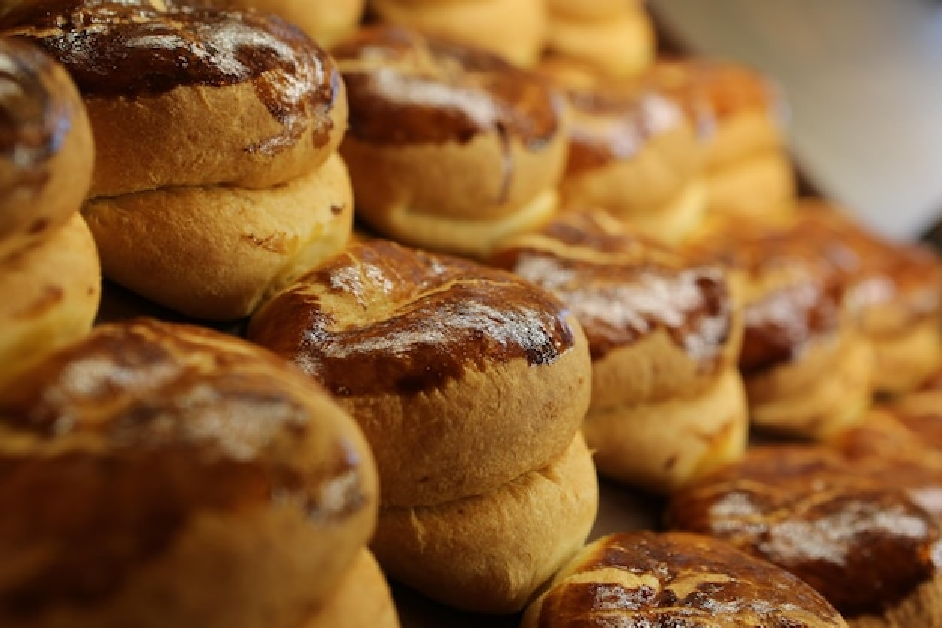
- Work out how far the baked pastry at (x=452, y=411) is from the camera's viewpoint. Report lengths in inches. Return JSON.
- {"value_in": 15.9}
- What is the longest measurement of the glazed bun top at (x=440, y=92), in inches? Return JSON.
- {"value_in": 3.1}
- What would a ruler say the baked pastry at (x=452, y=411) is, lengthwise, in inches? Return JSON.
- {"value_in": 4.3}
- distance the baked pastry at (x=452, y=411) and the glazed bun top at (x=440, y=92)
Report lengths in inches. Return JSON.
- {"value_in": 5.9}
